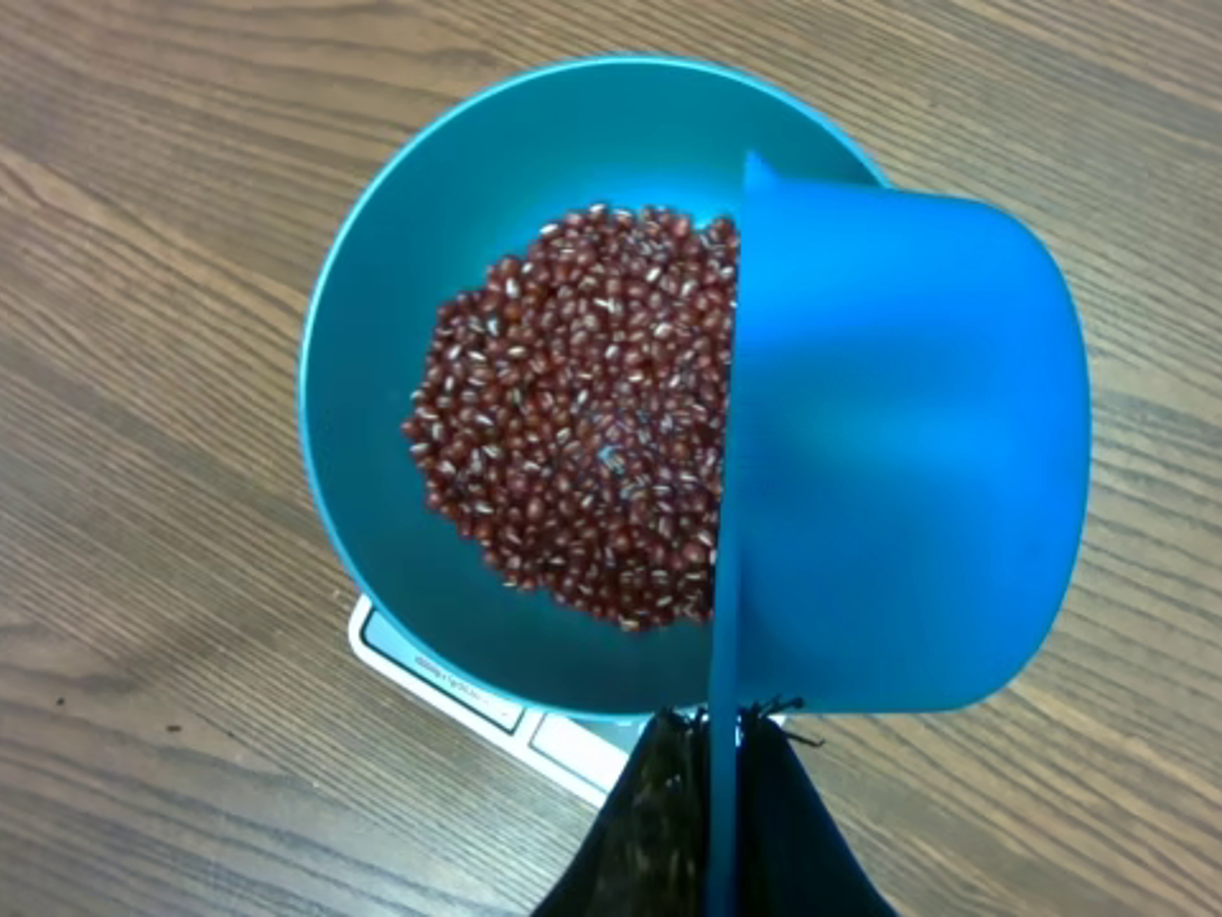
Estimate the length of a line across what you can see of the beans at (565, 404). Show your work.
Actual size ≈ 11.9 cm
Opposite edges: (551, 596), (580, 210)
Size in pixels = √((580 − 551)² + (596 − 210)²) = 387 px
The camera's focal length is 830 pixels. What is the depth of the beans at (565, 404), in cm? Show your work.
Depth = focal length × actual size / size in pixels = 830 × 11.9 / 387 = 25.5 cm
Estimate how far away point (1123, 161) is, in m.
0.299
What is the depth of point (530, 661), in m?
0.218
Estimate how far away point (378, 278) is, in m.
0.223
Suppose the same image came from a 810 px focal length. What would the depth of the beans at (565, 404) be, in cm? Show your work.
Depth = focal length × actual size / size in pixels = 810 × 11.9 / 387 = 24.9 cm
